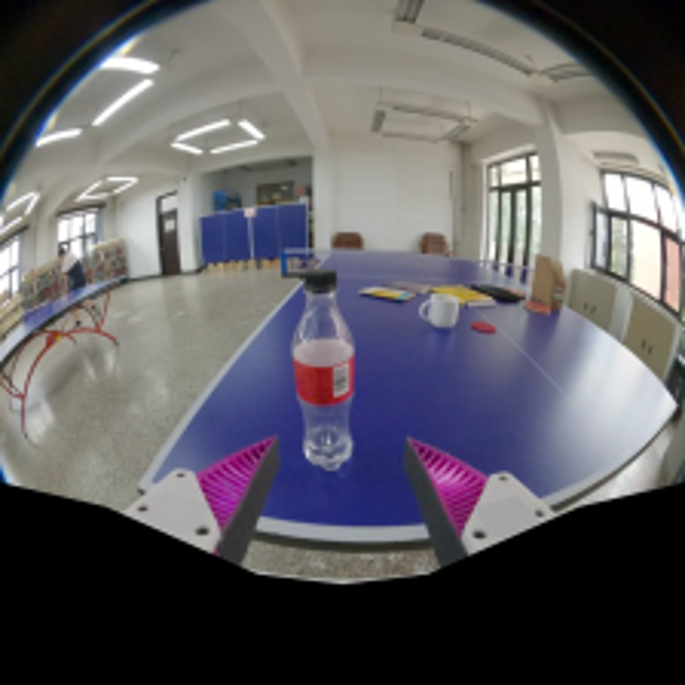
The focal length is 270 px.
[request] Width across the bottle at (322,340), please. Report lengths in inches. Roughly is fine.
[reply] 2in
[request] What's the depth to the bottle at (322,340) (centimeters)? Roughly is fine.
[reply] 25cm
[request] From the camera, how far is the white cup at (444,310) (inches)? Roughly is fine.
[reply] 29in
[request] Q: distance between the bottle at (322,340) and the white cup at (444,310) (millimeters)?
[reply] 586mm
